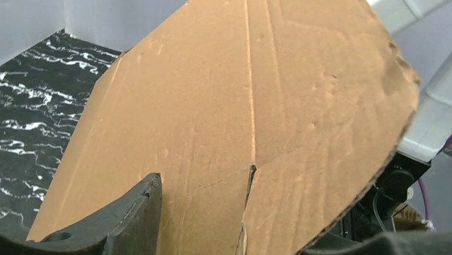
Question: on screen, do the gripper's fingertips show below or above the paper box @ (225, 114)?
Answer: Below.

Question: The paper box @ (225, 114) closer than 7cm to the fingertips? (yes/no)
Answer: Yes.

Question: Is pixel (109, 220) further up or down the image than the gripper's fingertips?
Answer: Down.

